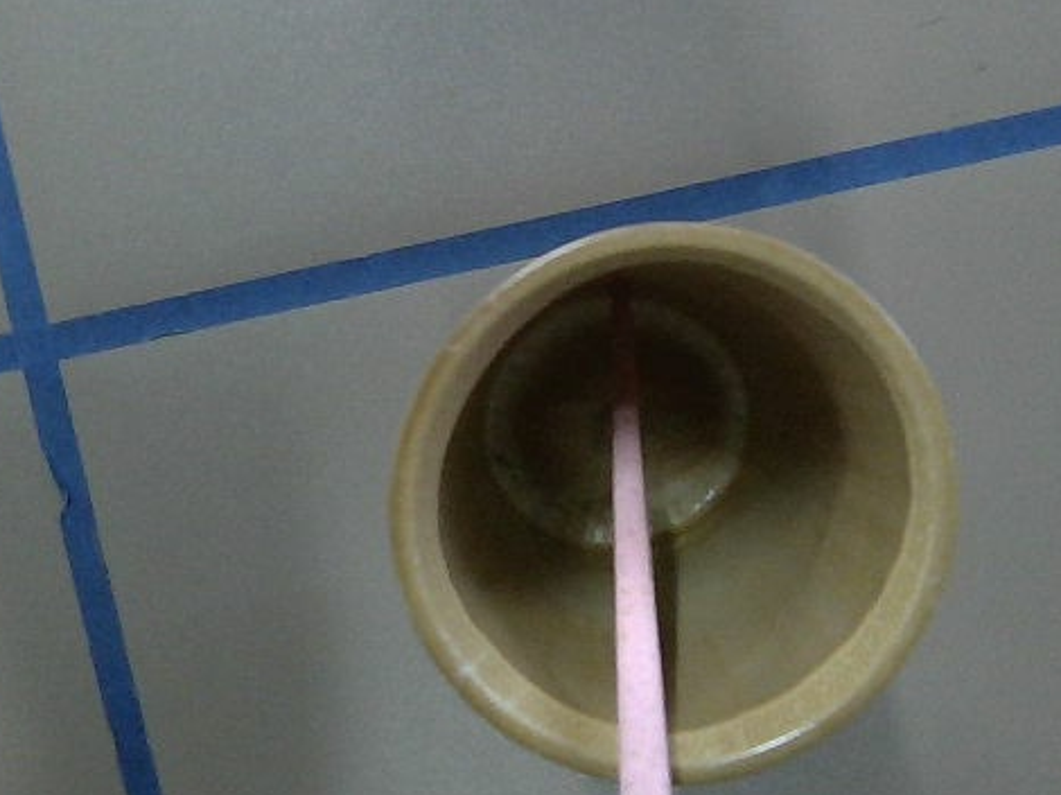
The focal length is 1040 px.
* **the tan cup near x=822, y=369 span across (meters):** 0.08
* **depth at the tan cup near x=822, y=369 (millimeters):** 190
